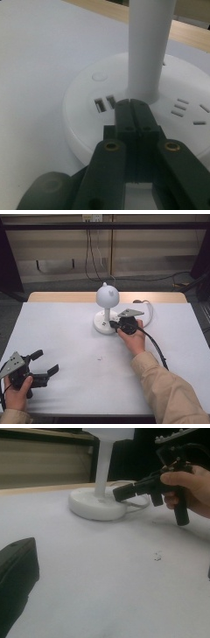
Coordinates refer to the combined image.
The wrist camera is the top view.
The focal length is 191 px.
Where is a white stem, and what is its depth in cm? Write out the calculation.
Location: (149, 48)
Edge pixels: (129, 49), (165, 51)
Size in pixels = sqrt((165 - 129)^2 + (51 - 49)^2) = 36 px
Physical size: about 2.0 cm
Distance = focal length * physical size / size in pixels = 191 * 2.0 / 36 = 10.6 cm
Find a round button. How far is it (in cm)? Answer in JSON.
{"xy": [99, 77], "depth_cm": 15.0}
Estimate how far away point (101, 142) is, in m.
0.074
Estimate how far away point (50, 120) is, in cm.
16.1
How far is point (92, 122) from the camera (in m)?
0.120
